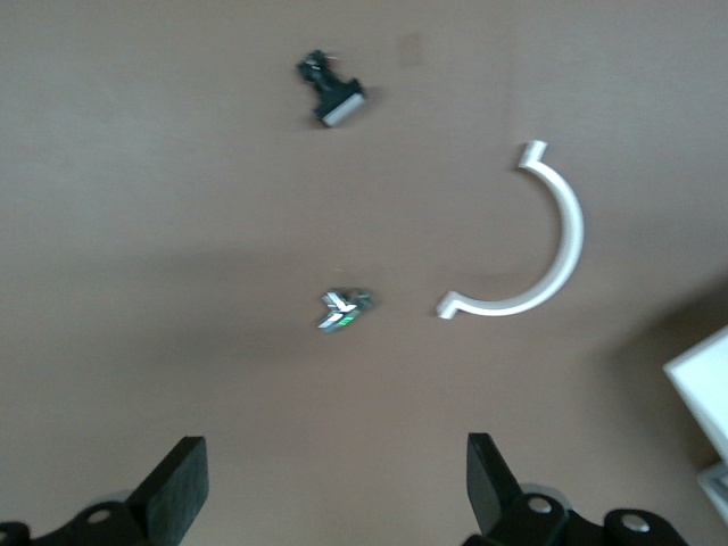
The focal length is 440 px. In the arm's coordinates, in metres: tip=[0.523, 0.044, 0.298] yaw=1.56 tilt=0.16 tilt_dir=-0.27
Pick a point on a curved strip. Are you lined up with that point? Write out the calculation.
Curved strip: pixel (557, 275)
Spot straight below the gripper: (369, 268)
Gap right in the picture ≈ 0.189 m
Gap up in the picture ≈ -0.006 m
Picture right, in the arm's axes = (cos(yaw), sin(yaw)) = (cos(1.56), sin(1.56)) = (0.011, 1.000)
Picture up, in the arm's axes = (-sin(yaw), cos(yaw)) = (-1.000, 0.011)
Move = gap right · picture right + gap up · picture up = 0.189 · (0.011, 1.000) + (-0.006) · (-1.000, 0.011) = (0.008, 0.189) m
New position = tip + move = (0.523, 0.044) + (0.008, 0.189) = (0.531, 0.233) m
Distance to move = √(0.008² + 0.189²) = 0.189 m
Lined up (within 0.02 m)? 0.189 ≥ 0.02, so no
